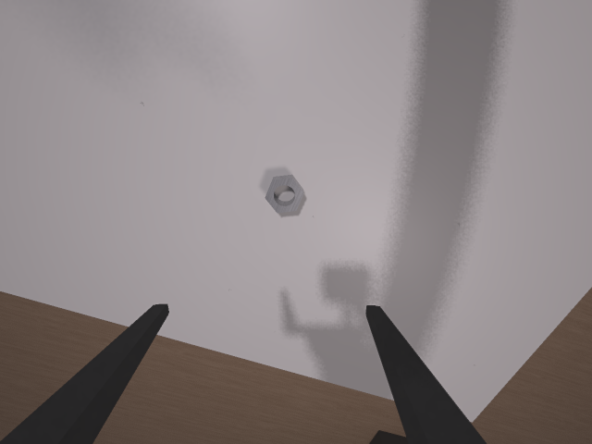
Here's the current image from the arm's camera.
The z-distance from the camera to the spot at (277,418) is 63.1in.
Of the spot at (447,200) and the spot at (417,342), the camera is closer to the spot at (447,200).
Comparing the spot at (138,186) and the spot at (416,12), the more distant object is the spot at (138,186).
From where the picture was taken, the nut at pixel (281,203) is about 12.3in away.
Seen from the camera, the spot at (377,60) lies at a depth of 10.7in.
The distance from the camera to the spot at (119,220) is 13.1in.
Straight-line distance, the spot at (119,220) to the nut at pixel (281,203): 8.0in.
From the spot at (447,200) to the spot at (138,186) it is 14.5in.
